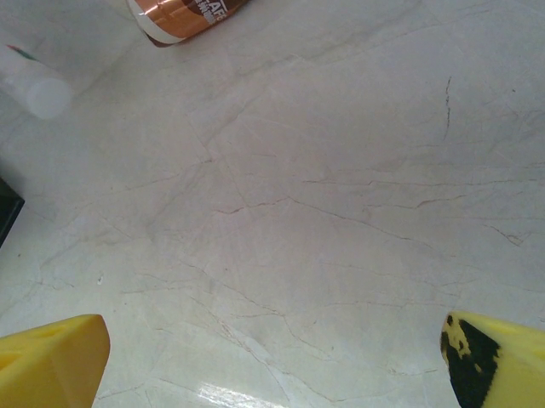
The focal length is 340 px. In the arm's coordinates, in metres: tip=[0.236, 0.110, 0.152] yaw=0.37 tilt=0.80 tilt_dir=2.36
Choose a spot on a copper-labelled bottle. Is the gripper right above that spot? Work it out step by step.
Copper-labelled bottle: at (183, 14)
Where the gripper would land: (356, 308)
Offset right in the picture ≈ -0.120 m
Offset up in the picture ≈ 0.242 m
Picture right, in the arm's axes = (cos(yaw), sin(yaw)) = (cos(0.37), sin(0.37)) = (0.932, 0.362)
Picture up, in the arm's axes = (-sin(yaw), cos(yaw)) = (-0.362, 0.932)
Move = offset right × picture right + offset up × picture up = -0.120 × (0.932, 0.362) + 0.242 × (-0.362, 0.932) = (-0.199, 0.182) m
Goal = tip + move = (0.236, 0.110) + (-0.199, 0.182) = (0.037, 0.292) m
Length of the move = √((-0.199)² + 0.182²) = 0.270 m
Lined up (within 0.02 m)? 0.270 ≥ 0.02, so no
